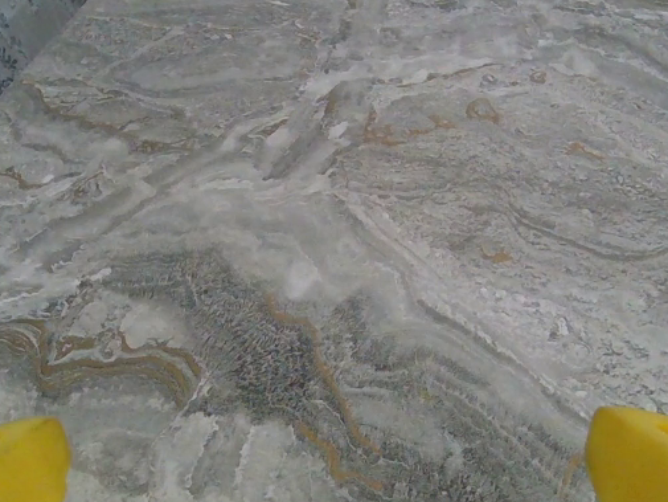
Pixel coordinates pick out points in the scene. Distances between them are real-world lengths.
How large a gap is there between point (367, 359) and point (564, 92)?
5.88 inches

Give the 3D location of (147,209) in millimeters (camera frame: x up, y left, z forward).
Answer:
(16, 73, 201)

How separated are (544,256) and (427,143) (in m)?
0.066

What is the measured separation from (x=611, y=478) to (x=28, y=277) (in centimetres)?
18.9

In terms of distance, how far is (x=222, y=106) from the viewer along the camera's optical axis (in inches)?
9.28

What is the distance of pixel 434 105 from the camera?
22.5cm

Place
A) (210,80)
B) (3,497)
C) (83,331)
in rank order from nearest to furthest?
(3,497), (83,331), (210,80)

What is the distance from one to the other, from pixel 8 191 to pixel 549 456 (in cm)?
22.4

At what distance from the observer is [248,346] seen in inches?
6.44

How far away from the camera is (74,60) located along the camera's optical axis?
27.0cm

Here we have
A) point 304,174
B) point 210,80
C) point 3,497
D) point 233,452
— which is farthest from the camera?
point 210,80

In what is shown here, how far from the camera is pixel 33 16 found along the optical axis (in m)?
0.347

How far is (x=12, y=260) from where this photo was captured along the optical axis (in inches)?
7.53

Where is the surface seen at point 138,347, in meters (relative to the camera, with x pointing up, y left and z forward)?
(-0.031, 0.064, 0.166)

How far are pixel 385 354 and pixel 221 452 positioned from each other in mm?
55

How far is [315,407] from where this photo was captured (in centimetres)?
15.0

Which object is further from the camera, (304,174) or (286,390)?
(304,174)

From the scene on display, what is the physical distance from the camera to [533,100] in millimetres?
222

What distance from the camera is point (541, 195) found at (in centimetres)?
19.1

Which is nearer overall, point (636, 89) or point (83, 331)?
point (83, 331)

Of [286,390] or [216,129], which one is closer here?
[286,390]

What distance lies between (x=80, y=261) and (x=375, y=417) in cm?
12.1

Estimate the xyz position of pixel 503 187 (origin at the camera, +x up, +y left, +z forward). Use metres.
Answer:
(0.024, -0.063, 0.195)
